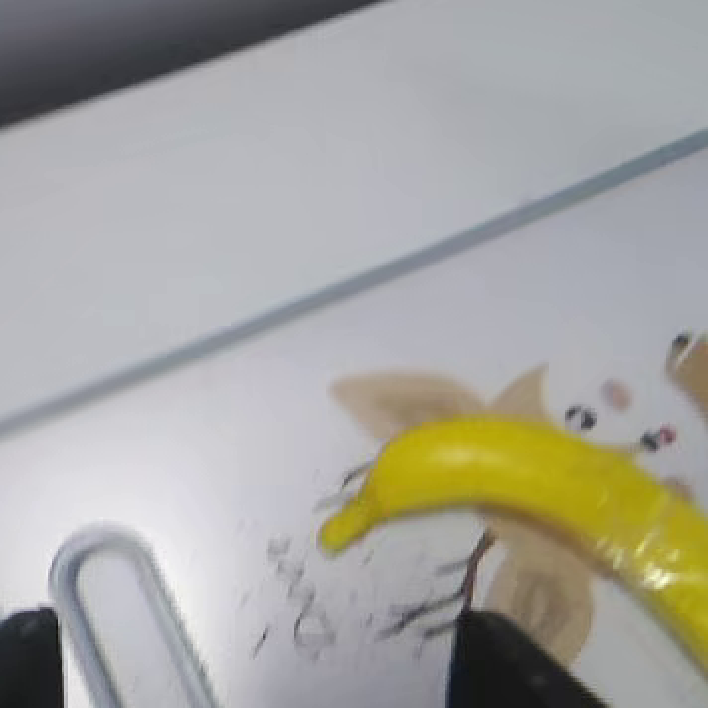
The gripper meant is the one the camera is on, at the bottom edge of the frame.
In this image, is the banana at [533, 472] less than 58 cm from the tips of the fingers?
Yes.

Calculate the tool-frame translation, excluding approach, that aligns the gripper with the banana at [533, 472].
10.1 cm to the right, then 6.4 cm down.

